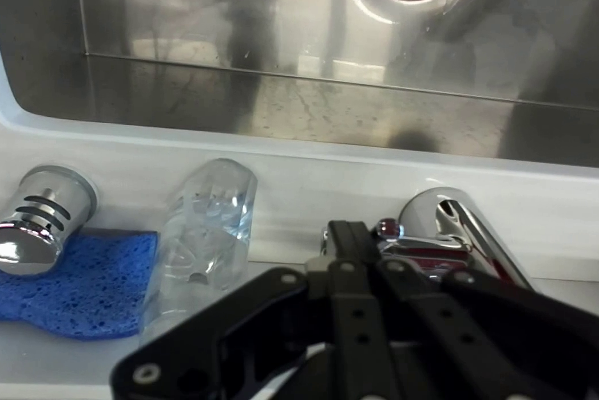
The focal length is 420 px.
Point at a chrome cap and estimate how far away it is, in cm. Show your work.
Position in the image: (39, 220)
Opposite edges: (2, 270), (76, 171)
Size in pixels = sqrt((76 - 2)^2 + (270 - 171)^2) = 124 px
Physical size: about 6.9 cm
Distance = focal length * physical size / size in pixels = 420 * 6.9 / 124 = 23.4 cm
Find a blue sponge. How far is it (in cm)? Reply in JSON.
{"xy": [94, 286], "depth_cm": 23.9}
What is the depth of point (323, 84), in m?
0.402
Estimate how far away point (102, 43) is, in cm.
38.5
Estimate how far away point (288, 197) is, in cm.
28.1
